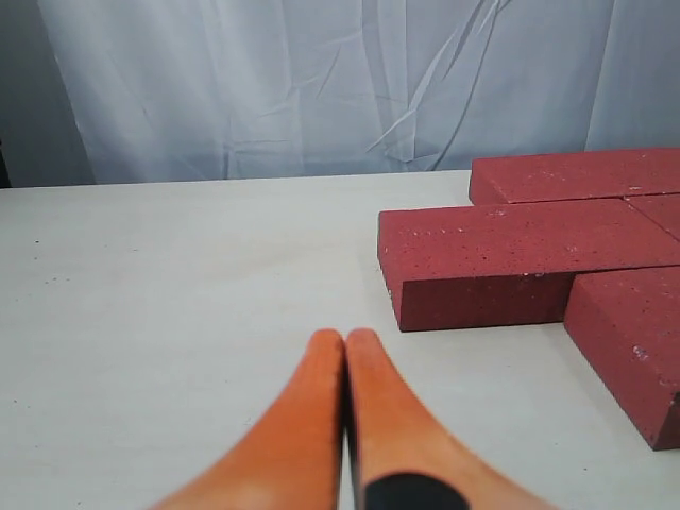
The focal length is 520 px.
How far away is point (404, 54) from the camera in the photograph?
677 millimetres

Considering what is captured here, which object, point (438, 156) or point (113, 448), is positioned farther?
point (438, 156)

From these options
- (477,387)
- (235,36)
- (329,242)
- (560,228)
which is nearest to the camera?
(477,387)

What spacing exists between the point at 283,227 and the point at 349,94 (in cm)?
22.6

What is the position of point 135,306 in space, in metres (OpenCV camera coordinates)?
(-0.177, 0.065, 0.458)

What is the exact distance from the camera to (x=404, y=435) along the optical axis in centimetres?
7.6

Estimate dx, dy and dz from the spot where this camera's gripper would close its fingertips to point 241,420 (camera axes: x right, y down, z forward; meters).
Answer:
(-0.066, 0.093, 0.228)

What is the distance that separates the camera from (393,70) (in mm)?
686

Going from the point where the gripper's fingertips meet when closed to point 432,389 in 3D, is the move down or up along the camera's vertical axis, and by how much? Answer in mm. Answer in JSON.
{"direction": "down", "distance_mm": 79}

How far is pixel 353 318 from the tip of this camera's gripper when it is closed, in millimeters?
323

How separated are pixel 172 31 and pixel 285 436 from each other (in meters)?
0.668

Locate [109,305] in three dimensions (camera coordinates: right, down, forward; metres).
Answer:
(-0.199, 0.064, 0.460)

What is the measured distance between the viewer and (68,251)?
54.0cm

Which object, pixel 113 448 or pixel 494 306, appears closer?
pixel 113 448

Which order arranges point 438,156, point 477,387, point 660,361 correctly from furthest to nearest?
1. point 438,156
2. point 477,387
3. point 660,361

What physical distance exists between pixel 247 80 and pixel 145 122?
0.151 meters

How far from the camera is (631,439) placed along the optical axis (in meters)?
0.329

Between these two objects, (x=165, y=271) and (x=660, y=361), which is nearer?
(x=660, y=361)

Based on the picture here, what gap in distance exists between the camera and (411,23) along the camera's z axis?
660mm

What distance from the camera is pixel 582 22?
2.196 feet

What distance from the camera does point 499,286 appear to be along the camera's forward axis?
40.6 centimetres

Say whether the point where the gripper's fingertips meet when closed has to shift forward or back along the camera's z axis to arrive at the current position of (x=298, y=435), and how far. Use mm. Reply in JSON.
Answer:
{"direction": "back", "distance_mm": 44}

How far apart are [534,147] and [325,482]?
75.9 centimetres

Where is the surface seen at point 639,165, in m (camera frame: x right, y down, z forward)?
(0.332, -0.073, 0.582)

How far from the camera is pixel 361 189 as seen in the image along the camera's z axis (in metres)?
0.667

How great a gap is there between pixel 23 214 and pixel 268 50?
351 mm

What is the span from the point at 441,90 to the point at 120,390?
1.755 feet
